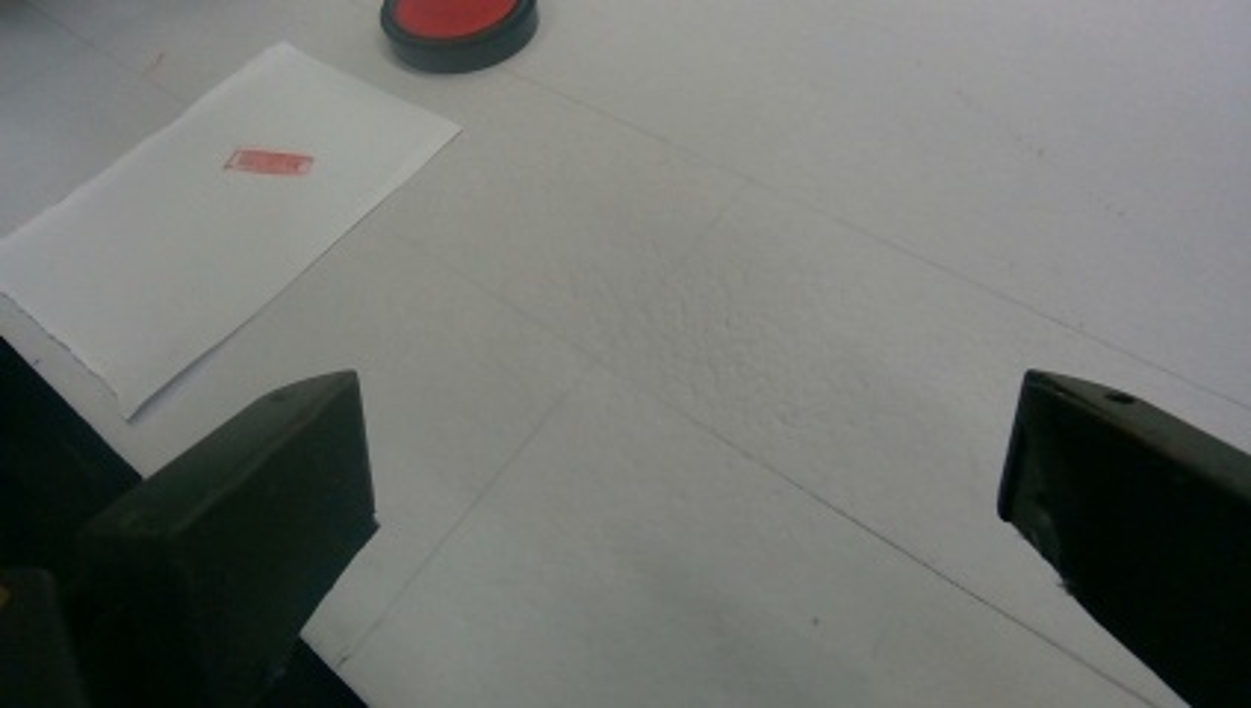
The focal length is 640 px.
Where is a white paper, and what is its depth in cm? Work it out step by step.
Position in the image: (154, 261)
Edge pixels: (53, 339), (365, 86)
Size in pixels = √((365 − 53)² + (339 − 86)²) = 402 px
Physical size ≈ 14.8 cm
Depth = focal length × physical size ÷ size in pixels = 640 × 14.8 ÷ 402 = 23.6 cm
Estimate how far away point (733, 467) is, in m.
0.179
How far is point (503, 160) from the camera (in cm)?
24.6
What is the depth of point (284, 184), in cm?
24.6
